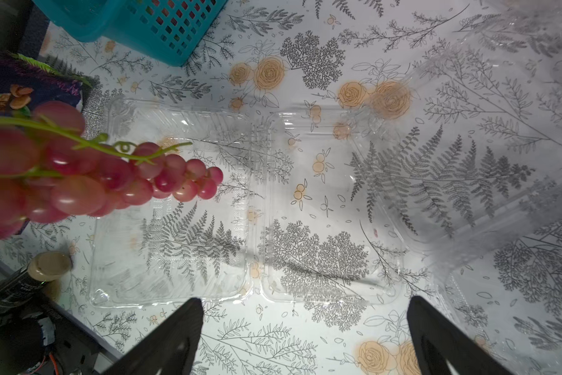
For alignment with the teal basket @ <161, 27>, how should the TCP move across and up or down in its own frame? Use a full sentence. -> In gripper coordinates, pointing the fingers straight at the teal basket @ <161, 27> calls for a shift of 0.162 metres to the left and 0.134 metres up.
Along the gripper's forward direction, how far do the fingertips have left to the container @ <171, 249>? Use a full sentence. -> Along the tool axis, the container @ <171, 249> sits beyond the tool tip by 0.145 metres.
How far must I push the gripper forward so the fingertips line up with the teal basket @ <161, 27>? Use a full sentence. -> Only counting the approach direction, the teal basket is forward of the fingertip plane by 0.223 metres.
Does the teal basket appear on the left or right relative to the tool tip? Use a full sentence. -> To reach the teal basket, the hand has to go left.
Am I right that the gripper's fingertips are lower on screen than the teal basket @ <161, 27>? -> Yes.
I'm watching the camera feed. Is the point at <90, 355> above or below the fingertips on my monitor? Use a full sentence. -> The point at <90, 355> appears below the fingertips in the shot.
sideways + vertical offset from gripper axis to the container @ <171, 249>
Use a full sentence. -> The alignment correction needed for the container @ <171, 249> in the gripper's own frame is 0.169 metres to the left and 0.097 metres down.
